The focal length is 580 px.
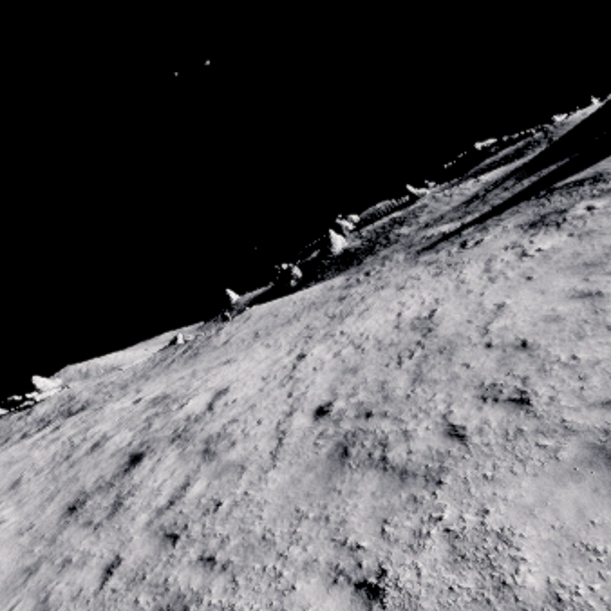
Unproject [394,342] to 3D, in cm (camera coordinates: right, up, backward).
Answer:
(219, -101, -1440)

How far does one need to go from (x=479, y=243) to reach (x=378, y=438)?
586 inches

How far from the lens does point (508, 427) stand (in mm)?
8132

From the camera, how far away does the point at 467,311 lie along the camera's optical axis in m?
14.2

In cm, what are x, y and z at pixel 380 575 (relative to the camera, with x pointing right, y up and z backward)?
(83, -303, -613)

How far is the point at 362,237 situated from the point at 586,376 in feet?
214

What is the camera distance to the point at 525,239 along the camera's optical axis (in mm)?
19334

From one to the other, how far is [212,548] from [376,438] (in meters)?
3.23

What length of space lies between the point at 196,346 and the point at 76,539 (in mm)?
25165

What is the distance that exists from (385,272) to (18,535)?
20819 millimetres

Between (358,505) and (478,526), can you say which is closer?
(478,526)

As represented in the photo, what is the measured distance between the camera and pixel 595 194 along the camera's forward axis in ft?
69.4

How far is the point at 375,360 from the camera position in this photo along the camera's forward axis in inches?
538

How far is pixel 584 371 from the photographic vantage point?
883 centimetres

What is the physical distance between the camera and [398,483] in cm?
785

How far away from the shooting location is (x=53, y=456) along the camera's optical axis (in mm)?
17385

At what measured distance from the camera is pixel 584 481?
6.33 meters

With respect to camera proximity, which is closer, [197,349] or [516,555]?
[516,555]

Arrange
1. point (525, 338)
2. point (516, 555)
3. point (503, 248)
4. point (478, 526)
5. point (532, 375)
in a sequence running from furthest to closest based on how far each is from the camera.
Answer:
point (503, 248) → point (525, 338) → point (532, 375) → point (478, 526) → point (516, 555)

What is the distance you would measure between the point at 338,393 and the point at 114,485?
544cm

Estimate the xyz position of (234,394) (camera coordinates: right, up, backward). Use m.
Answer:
(-2.10, -2.68, -16.56)

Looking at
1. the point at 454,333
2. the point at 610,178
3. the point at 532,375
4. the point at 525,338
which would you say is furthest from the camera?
the point at 610,178

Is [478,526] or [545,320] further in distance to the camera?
[545,320]
